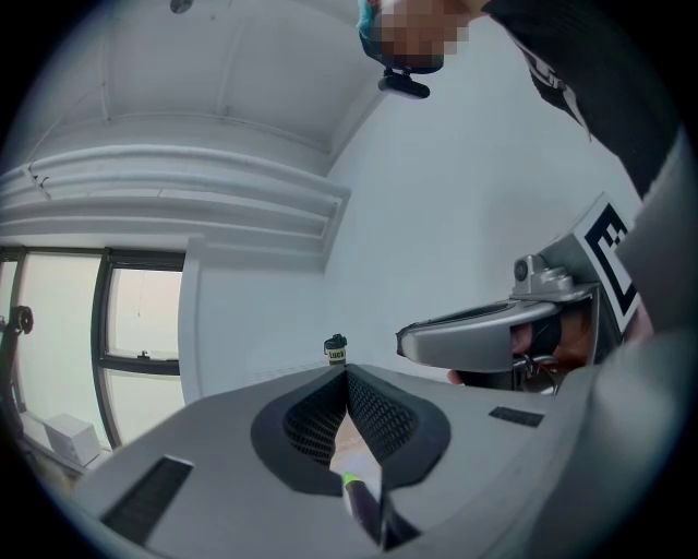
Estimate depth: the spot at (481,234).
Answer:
43.6 centimeters
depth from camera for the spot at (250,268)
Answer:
105.5 centimeters
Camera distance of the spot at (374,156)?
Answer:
86.7 centimeters
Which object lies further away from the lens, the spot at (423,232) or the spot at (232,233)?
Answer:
The spot at (232,233)
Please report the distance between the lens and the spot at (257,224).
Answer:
115.8 centimeters
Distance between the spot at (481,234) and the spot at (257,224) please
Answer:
138.4 centimeters
